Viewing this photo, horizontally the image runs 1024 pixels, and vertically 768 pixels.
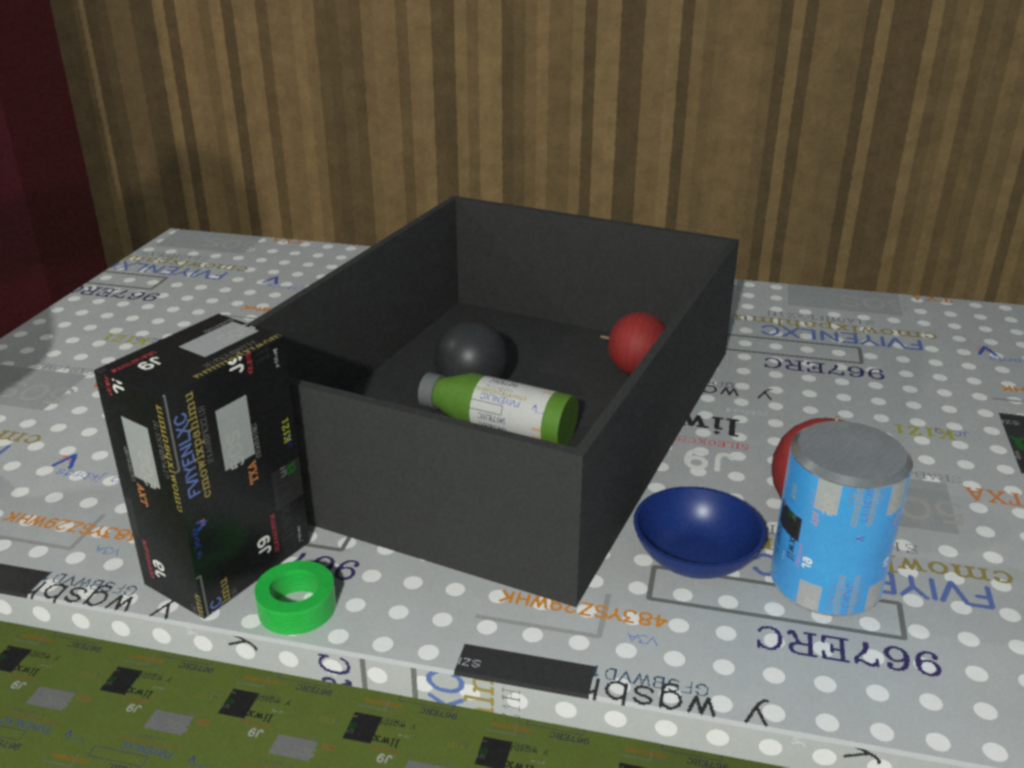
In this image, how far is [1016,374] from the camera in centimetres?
93.2

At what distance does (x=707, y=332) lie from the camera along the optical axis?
863mm

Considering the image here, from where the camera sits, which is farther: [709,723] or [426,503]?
[426,503]

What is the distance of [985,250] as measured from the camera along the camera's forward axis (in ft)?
10.36

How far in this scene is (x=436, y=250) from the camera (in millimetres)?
996

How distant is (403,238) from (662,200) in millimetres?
2345

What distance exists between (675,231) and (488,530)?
0.40 metres

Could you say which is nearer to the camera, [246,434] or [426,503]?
[246,434]

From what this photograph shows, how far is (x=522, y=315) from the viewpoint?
103.9 cm

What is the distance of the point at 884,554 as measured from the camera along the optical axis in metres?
0.62

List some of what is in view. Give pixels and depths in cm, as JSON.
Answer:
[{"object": "bottle", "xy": [502, 405], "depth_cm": 80.4}]

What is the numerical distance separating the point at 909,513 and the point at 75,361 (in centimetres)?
76.5

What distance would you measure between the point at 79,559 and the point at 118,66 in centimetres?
278.3

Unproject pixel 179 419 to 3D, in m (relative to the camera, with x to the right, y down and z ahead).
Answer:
(-0.195, 0.021, 0.576)

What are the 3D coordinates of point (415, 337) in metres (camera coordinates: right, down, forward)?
(-0.098, -0.047, 0.994)

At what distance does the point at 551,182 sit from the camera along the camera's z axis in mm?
3152

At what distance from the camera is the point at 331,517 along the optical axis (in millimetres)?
715

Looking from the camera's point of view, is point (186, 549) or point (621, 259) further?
point (621, 259)
